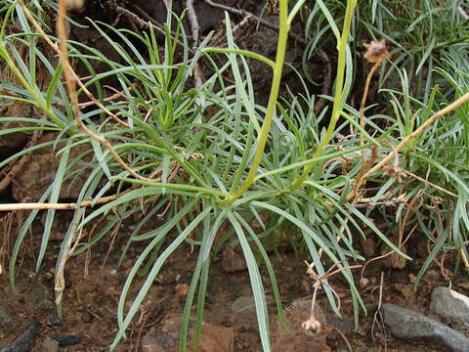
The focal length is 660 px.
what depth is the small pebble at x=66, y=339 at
From the viewpoint of this photo, the small pebble at x=66, y=339 is 35.8 centimetres away.
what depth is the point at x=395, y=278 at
From the viewpoint of this photo, the point at x=395, y=278 is 39.3 centimetres away.
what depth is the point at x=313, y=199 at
From the viewpoint of this photo, the point at x=313, y=199 is 30.9 centimetres away.
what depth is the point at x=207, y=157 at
From the viewpoint of this photo, the point at x=207, y=157 is 31.9 centimetres away.
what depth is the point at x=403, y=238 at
From the viewpoint of this photo, the point at x=403, y=238 is 40.6 centimetres away.
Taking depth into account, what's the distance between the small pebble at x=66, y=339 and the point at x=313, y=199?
From the small pebble at x=66, y=339 to the point at x=313, y=199 it is 15.7 centimetres.
